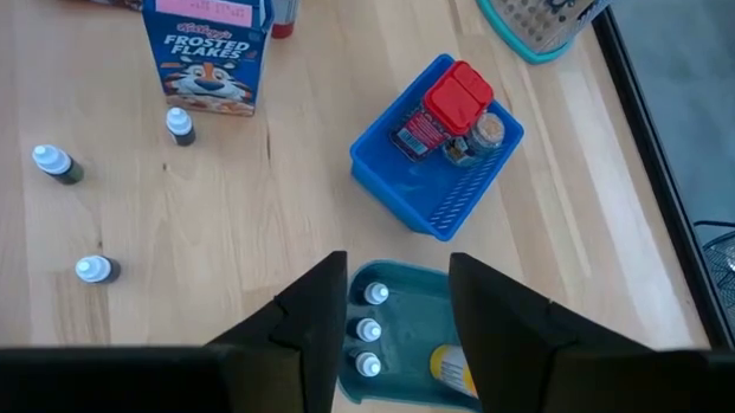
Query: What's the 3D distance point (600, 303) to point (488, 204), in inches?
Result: 6.9 inches
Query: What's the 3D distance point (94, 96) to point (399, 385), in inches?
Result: 14.0 inches
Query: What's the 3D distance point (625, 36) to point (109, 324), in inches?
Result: 97.4 inches
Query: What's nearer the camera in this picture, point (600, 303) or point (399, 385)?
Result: point (399, 385)
